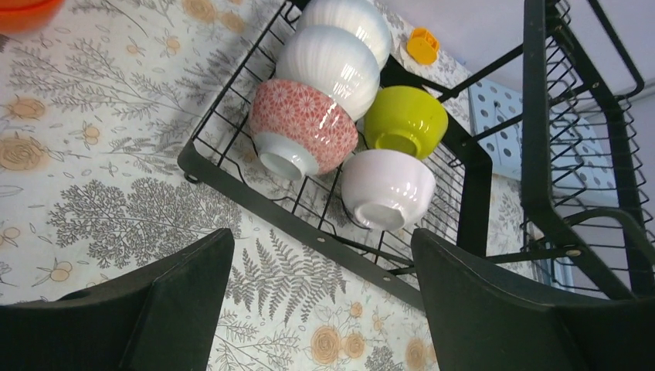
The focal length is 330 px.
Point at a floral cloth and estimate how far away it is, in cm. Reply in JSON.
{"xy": [114, 77], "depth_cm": 31.0}
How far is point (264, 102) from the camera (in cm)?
29.9
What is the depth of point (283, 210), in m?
0.303
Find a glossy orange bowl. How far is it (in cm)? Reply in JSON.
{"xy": [23, 18], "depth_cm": 24.6}
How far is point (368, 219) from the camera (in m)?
0.384
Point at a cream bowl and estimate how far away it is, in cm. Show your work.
Position in the image: (326, 61)
Edges: (288, 41), (377, 90)
Apparent size = sqrt((377 - 288)^2 + (90 - 41)^2) = 102 px
Real size ≈ 10.5 cm
Depth = focal length * real size / apparent size = 330 * 10.5 / 102 = 34.0 cm
